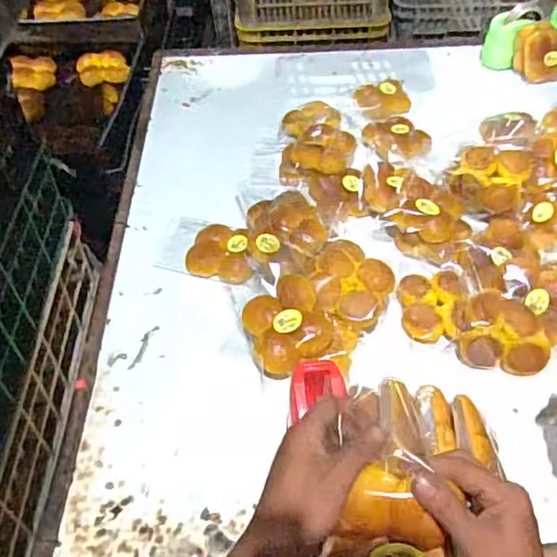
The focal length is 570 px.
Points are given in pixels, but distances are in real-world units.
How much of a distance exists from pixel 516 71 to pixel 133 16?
0.928 m

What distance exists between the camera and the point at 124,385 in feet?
2.726

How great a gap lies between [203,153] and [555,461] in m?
0.836

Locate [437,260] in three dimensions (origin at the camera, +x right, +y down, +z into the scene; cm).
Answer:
(25.5, -2.9, 90.5)

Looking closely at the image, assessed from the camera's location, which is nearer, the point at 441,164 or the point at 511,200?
the point at 511,200

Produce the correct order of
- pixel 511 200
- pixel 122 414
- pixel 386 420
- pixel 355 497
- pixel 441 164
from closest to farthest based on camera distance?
pixel 355 497
pixel 386 420
pixel 122 414
pixel 511 200
pixel 441 164

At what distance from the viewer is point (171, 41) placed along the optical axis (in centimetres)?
173.4

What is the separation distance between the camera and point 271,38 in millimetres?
1537

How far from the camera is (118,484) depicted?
0.738 meters

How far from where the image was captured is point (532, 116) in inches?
45.58

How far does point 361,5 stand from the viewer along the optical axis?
58.39 inches

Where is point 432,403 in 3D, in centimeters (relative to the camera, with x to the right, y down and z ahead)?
(17.9, 14.5, 65.9)

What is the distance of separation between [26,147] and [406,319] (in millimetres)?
560

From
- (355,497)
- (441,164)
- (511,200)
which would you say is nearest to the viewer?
(355,497)

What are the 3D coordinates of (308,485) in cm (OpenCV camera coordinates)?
(2.1, 14.2, 39.9)

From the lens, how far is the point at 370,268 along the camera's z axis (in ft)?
2.698

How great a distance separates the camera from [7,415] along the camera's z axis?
633mm

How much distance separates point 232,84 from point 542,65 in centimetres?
72.2

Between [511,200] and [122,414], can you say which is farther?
[511,200]

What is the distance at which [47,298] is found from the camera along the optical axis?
2.506 feet

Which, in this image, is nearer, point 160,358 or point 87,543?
point 87,543

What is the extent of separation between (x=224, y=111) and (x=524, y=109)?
2.154 feet

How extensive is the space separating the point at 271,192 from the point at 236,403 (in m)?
0.398
